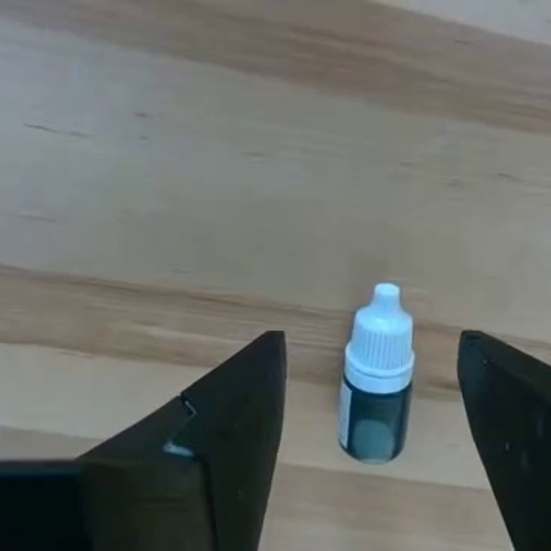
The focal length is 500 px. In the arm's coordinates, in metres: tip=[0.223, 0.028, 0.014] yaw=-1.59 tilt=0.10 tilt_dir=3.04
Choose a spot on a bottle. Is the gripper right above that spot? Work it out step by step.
Bottle: at (377, 381)
Where the gripper would land: (379, 325)
Gap right in the picture ≈ -0.001 m
Gap up in the picture ≈ -0.015 m
Picture right, in the arm's axes = (cos(yaw), sin(yaw)) = (cos(-1.59), sin(-1.59)) = (-0.019, -1.000)
Picture up, in the arm's axes = (-sin(yaw), cos(yaw)) = (1.000, -0.019)
Move = gap right × picture right + gap up × picture up = -0.001 × (-0.019, -1.000) + (-0.015) × (1.000, -0.019) = (-0.015, 0.001) m
New position = tip + move = (0.223, 0.028) + (-0.015, 0.001) = (0.208, 0.029) m
Length of the move = √((-0.015)² + 0.001²) = 0.015 m
Lined up (within 0.02 m)? 0.015 < 0.02, so yes
